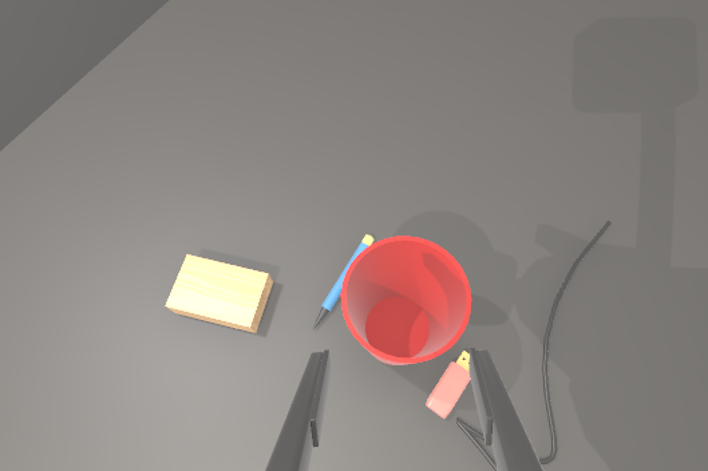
**Question:** tcp to the cup along the approach axis, how far
[inches]
**Answer:** 7.9

**Question:** Shift the hand to face pixel column 121, row 412: how much over and up or down? [inches]
**Answer:** left 7.7 / down 5.9

**Question:** Where does the block sit laterally compared with the fingertips? [inches]
**Answer:** left 5.1

**Question:** how far is the hand from the plug at the finger tips
[inches]
**Answer:** 8.1

